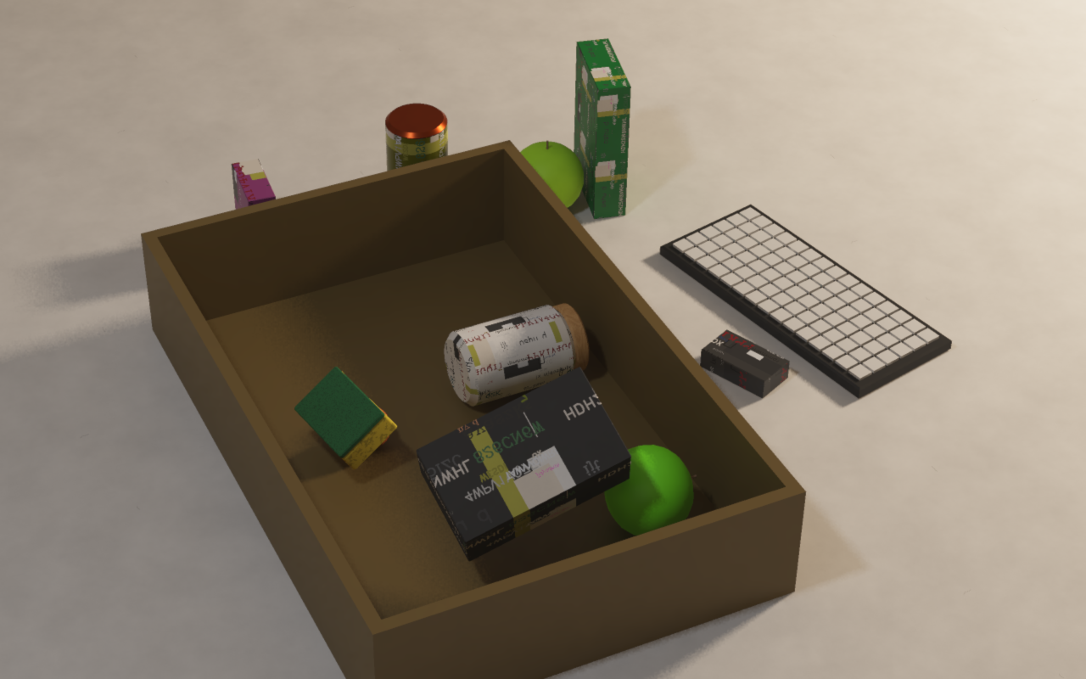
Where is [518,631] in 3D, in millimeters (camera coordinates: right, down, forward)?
(-20, 242, 1857)

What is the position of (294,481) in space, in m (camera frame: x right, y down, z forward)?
(-0.213, 0.122, 1.921)

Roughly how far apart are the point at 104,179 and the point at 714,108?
2.312 ft

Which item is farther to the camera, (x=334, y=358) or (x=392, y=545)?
(x=334, y=358)

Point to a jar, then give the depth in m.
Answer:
(515, 353), 2.149 m

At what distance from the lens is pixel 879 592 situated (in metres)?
1.993

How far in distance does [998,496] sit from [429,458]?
0.549 metres

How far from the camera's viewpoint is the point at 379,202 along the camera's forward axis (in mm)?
2295

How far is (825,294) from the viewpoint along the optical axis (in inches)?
90.85

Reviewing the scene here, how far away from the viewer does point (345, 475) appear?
6.896 ft

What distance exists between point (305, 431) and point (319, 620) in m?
0.266

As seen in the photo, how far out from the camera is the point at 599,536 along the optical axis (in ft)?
6.697

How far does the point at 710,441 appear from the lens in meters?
2.043

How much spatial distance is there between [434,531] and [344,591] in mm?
229

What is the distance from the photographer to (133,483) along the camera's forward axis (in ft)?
6.872

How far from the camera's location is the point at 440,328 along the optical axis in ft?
7.474

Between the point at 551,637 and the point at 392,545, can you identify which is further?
the point at 392,545

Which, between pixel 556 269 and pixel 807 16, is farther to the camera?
pixel 807 16
